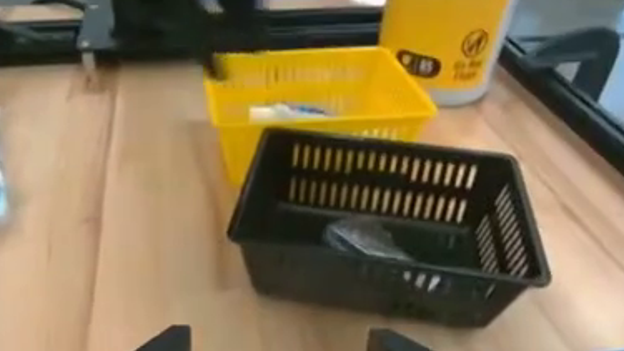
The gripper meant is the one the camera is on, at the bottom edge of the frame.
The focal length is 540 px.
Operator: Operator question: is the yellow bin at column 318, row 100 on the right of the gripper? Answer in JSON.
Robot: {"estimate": true}
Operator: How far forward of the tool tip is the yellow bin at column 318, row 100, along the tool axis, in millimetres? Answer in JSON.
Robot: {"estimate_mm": 374}
